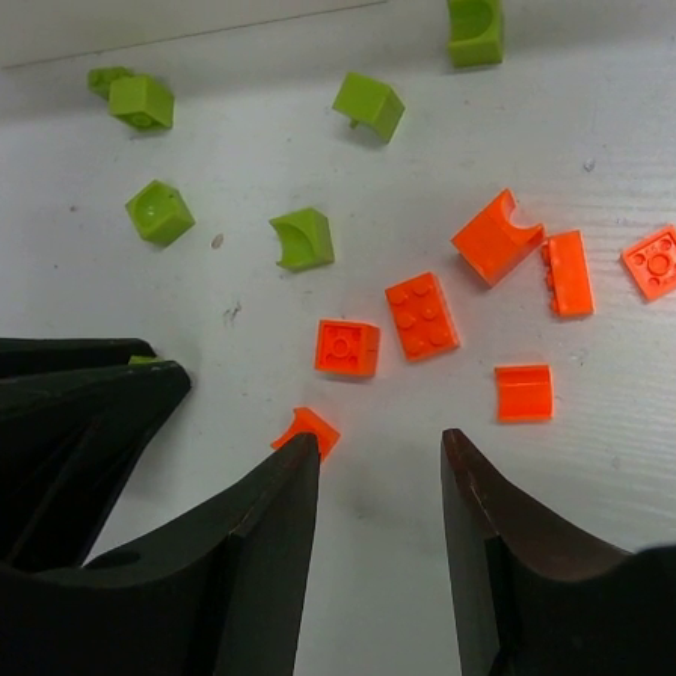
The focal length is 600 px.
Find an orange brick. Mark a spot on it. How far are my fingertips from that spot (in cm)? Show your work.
Where the fingertips would meet: pixel (378, 443), depth ≈ 14.9 cm
Orange brick: pixel (347, 346), depth ≈ 18.6 cm
Forward = object depth - fingertip depth = 18.6 - 14.9 = 3.7 cm
Right of the fingertips ≈ -1.1 cm
Down from the fingertips ≈ -2.5 cm
Straight-line distance = √(forward² + right² + down²) = √(3.7² + (-1.1)² + (-2.5)²) = 4.6 cm
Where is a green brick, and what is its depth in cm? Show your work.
Location: (368, 101)
Opposite edges: (338, 92), (399, 118)
Apparent size = √((399 - 338)² + (118 - 92)²) = 66 px
Actual size ≈ 2.1 cm
Depth = focal length · actual size / apparent size = 600 · 2.1 / 66 = 19.1 cm
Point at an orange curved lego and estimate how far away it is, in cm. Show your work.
Location: (492, 245)
Opposite edges: (478, 216), (520, 259)
Apparent size = √((520 - 478)² + (259 - 216)²) = 60 px
Actual size ≈ 1.7 cm
Depth = focal length · actual size / apparent size = 600 · 1.7 / 60 = 17.0 cm
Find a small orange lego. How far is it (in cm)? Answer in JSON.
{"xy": [660, 263], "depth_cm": 16.8}
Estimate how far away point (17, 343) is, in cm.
17.6
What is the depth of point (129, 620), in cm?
4.8
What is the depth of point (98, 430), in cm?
17.4
